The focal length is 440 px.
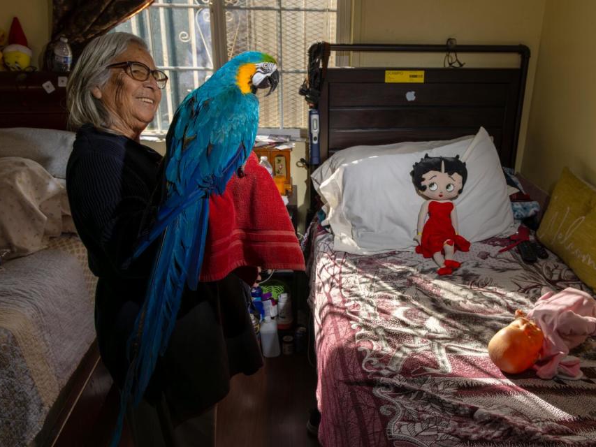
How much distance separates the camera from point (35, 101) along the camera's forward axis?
2388mm

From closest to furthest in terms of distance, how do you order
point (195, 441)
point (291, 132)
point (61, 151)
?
point (195, 441)
point (61, 151)
point (291, 132)

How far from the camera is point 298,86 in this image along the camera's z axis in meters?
2.61

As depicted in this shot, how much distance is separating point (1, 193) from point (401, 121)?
1.93m

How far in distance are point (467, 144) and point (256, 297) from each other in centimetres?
127

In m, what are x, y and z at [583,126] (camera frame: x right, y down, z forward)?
(1.30, -0.44, 2.03)

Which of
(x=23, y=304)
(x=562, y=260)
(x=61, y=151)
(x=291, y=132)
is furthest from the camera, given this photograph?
(x=291, y=132)

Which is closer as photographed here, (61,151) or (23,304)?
(23,304)

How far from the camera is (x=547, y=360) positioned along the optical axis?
1.19 m

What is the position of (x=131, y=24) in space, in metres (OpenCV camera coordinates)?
(-0.96, -1.15, 2.48)

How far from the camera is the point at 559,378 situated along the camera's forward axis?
1150 millimetres

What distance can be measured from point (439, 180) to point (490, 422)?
114 cm

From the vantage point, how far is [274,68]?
0.85 metres

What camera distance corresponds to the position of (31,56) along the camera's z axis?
93.7 inches

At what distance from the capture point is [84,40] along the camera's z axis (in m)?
2.33

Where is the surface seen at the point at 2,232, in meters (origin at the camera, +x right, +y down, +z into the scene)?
(-1.14, 0.03, 1.64)

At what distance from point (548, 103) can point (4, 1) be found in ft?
9.65

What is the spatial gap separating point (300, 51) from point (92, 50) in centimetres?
190

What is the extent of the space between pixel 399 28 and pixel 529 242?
1.29m

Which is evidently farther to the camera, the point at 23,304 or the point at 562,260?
the point at 562,260

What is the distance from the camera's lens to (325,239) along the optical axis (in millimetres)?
2007

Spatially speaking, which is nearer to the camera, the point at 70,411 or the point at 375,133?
the point at 70,411

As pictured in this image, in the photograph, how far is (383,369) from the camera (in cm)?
117
